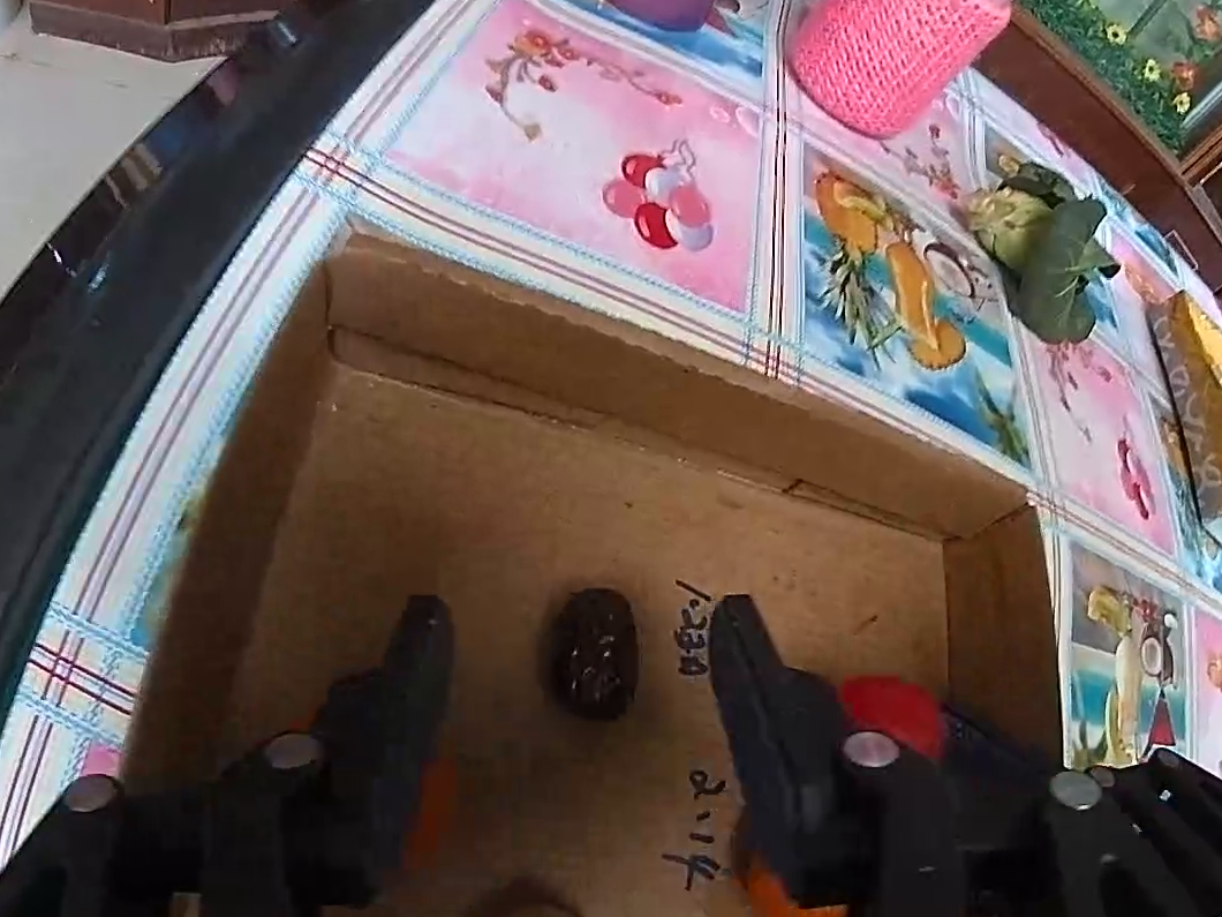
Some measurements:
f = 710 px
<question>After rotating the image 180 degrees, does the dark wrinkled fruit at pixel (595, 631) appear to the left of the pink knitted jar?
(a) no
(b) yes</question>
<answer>a</answer>
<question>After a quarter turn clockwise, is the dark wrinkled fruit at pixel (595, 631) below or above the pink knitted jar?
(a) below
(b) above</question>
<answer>b</answer>
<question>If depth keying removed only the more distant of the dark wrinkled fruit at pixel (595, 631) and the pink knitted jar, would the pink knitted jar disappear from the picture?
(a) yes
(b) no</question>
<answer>a</answer>
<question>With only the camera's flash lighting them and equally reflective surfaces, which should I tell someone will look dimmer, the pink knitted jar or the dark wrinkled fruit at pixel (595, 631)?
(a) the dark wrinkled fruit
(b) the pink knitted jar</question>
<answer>b</answer>
